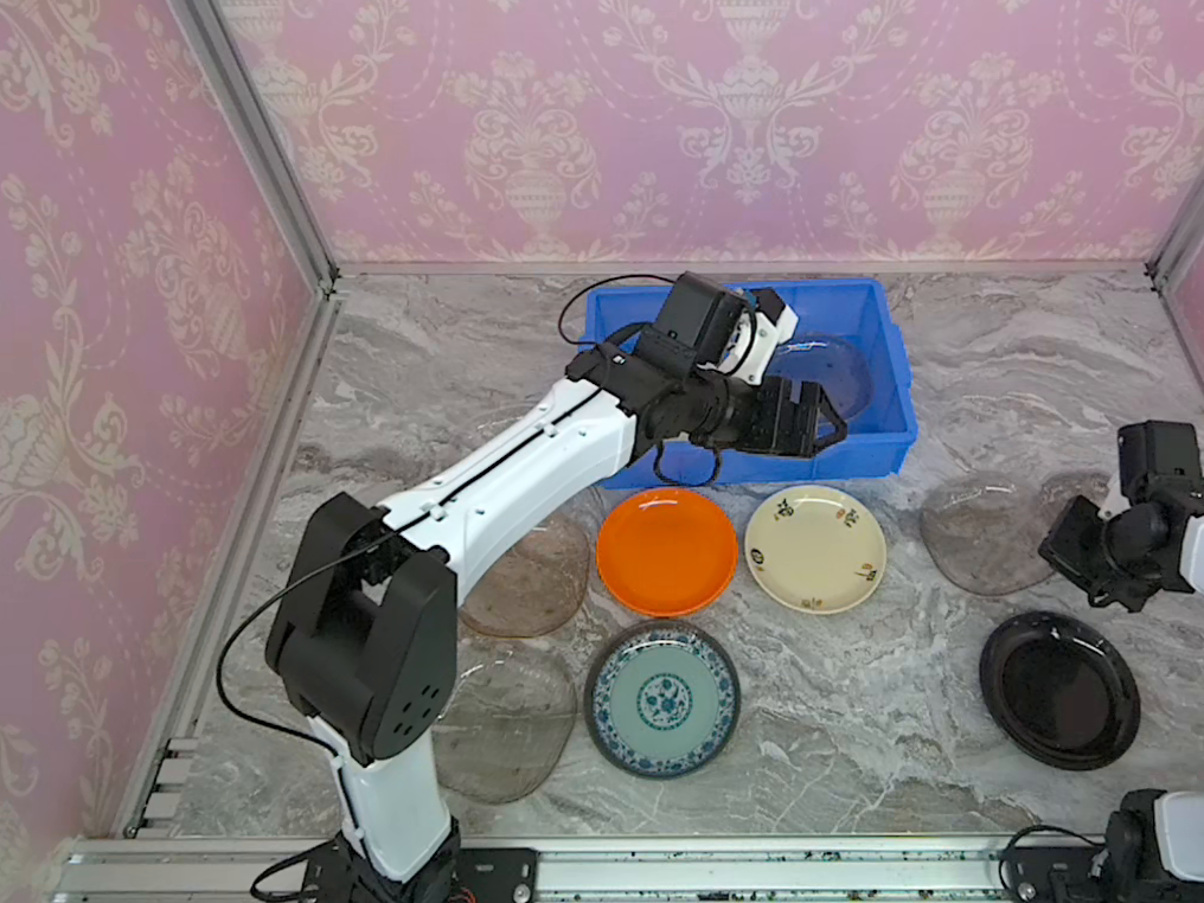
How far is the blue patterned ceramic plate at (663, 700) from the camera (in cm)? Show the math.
Edges: (663, 621), (663, 780)
Actual size ≈ 14.7 cm
Size in pixels = 780 − 621 = 159 px
Focal length ≈ 880 px
Distance = focal length × actual size ÷ size in pixels = 880 × 14.7 ÷ 159 = 81.4 cm
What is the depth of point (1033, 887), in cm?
75.1
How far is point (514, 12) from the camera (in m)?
0.976
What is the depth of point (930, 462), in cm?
103.8
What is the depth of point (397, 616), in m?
0.463
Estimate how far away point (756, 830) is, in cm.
79.0
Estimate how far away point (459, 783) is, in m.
0.813
